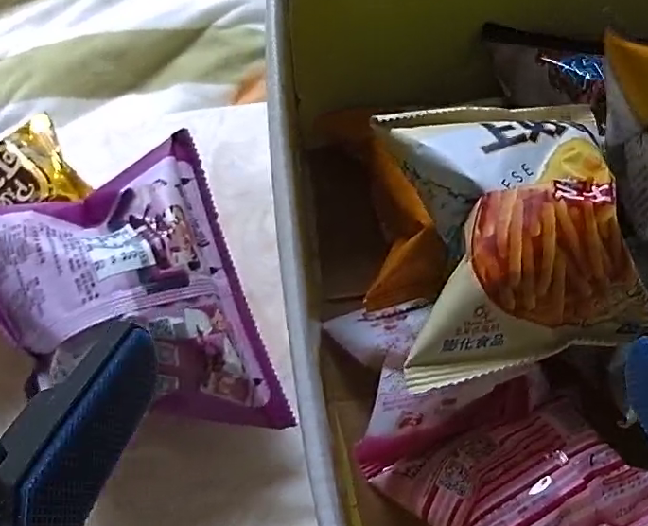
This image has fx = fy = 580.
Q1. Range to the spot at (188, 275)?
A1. Estimated at 22.6 centimetres.

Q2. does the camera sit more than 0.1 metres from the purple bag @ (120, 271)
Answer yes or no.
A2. yes

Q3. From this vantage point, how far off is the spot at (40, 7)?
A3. Depth: 56.2 centimetres.

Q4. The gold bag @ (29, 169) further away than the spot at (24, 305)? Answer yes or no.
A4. yes

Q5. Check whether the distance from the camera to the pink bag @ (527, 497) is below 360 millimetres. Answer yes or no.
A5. yes

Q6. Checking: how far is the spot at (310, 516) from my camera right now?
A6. 26.0 centimetres, roughly.

